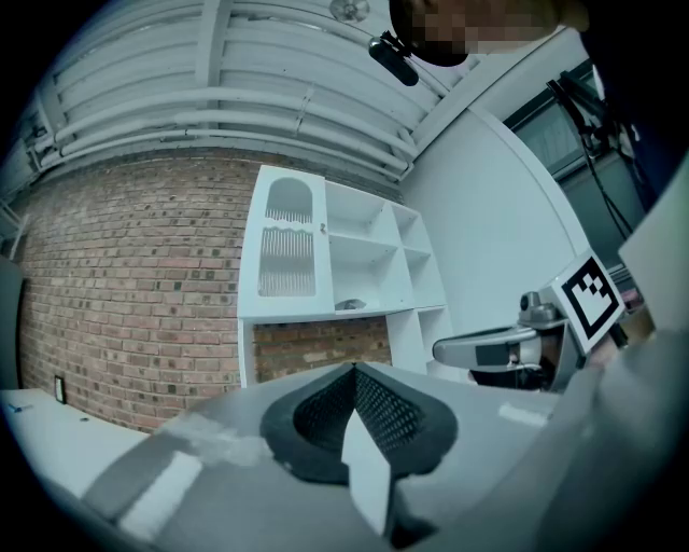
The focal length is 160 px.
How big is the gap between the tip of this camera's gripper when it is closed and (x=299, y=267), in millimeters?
458

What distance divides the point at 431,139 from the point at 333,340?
71.99 inches

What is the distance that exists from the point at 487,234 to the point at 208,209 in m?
1.69

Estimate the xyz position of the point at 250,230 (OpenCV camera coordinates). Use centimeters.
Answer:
(-32.6, -16.0, 47.7)

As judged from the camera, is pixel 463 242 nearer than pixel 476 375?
No

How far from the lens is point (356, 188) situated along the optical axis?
50.48 inches

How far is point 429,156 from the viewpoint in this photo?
122.9cm

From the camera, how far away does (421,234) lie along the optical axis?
0.99 metres

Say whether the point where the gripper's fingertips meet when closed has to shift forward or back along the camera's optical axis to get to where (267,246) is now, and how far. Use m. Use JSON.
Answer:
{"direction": "forward", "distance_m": 0.388}

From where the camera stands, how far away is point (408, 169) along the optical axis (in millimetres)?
1264

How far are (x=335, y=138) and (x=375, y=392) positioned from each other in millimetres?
1396

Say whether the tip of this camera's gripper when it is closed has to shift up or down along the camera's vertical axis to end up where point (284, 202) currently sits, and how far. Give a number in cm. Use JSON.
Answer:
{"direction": "up", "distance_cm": 36.2}

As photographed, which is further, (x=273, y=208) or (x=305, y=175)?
(x=305, y=175)

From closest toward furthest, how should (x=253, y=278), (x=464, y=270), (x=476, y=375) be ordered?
1. (x=476, y=375)
2. (x=253, y=278)
3. (x=464, y=270)

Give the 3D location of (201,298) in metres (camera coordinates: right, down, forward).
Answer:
(-0.669, 0.089, 0.587)

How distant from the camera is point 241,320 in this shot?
40.5cm

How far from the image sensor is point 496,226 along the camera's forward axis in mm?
790

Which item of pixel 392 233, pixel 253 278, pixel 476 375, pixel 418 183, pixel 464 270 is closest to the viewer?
pixel 476 375

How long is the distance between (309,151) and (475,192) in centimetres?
131.2

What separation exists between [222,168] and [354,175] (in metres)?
1.07

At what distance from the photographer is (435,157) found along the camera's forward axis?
3.844ft

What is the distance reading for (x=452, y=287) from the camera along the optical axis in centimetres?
104.5

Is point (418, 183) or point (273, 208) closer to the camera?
point (273, 208)

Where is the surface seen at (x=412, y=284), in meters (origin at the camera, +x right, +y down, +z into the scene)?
(0.416, 0.037, 1.015)

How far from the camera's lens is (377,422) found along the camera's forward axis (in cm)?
7.8

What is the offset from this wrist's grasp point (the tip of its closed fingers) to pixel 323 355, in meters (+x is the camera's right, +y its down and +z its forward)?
(-0.134, 0.328, 0.645)

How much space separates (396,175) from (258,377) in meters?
1.81
